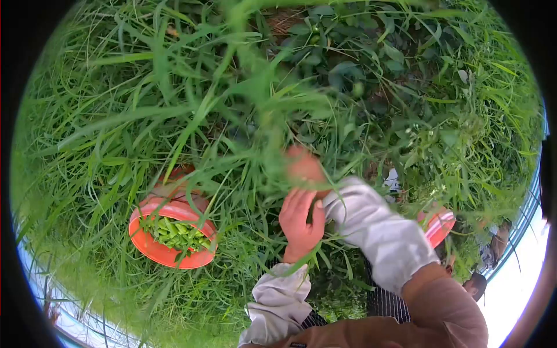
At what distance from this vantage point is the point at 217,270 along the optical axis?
36.61 inches

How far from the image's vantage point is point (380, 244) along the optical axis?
9.81 inches

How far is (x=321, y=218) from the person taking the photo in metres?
0.308

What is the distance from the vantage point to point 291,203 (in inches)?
12.20

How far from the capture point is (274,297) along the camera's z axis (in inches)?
12.23

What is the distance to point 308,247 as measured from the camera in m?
0.320

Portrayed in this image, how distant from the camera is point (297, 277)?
32.3 centimetres

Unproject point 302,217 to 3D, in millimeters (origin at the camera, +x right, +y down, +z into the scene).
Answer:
(34, 61, 288)

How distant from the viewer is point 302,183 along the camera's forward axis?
323 millimetres

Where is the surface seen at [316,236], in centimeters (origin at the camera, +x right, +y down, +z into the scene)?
(6.5, 10.2, 31.2)

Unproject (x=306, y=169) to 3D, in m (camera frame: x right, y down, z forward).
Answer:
(0.057, -0.025, 0.398)

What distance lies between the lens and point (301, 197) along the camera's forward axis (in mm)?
297
